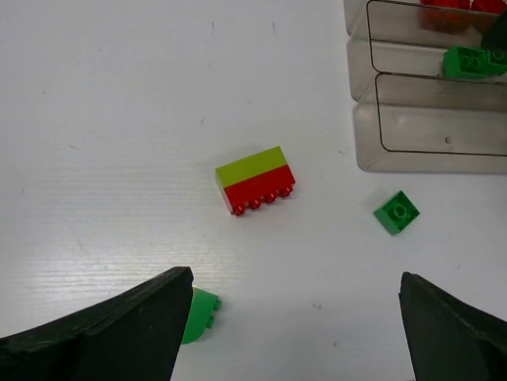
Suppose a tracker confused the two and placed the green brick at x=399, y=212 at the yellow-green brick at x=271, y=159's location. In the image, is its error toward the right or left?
left
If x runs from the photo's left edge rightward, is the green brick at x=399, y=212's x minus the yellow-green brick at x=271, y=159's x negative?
no
